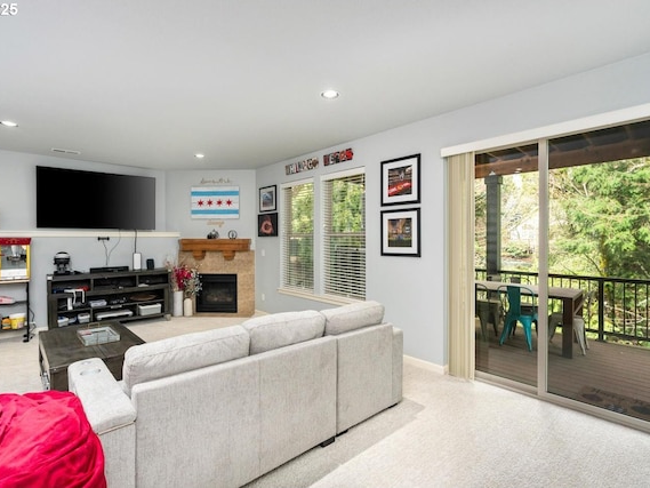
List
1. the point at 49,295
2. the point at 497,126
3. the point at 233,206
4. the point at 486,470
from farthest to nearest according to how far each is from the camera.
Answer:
the point at 233,206
the point at 49,295
the point at 497,126
the point at 486,470

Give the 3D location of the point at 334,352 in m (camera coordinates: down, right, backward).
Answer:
(0.72, 0.06, -2.39)

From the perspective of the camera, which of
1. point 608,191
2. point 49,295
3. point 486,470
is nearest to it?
point 486,470

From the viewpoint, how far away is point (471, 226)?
3.44 metres

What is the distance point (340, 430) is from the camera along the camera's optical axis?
2452 millimetres

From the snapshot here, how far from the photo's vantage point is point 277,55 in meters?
2.43

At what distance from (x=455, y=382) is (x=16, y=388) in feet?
13.4

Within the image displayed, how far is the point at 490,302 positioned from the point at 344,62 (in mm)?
2523

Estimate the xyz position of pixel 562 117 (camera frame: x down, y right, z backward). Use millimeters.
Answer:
(-994, 1863, -2809)

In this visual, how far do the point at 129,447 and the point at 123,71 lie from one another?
2.47 metres

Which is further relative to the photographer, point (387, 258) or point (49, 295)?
point (49, 295)

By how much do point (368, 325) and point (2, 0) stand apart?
288cm

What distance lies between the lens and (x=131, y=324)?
580 cm

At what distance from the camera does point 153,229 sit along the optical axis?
6267mm

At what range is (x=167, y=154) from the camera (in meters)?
5.31

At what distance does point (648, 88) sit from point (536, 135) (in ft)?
2.33

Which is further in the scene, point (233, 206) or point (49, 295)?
point (233, 206)

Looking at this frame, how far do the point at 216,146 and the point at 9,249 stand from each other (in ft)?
10.4

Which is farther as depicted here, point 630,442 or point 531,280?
point 531,280

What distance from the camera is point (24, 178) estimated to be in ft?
17.3

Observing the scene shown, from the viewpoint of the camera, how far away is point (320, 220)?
203 inches

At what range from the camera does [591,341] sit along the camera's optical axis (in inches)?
112

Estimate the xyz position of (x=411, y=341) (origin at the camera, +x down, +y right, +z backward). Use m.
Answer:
(1.05, 0.94, -3.91)
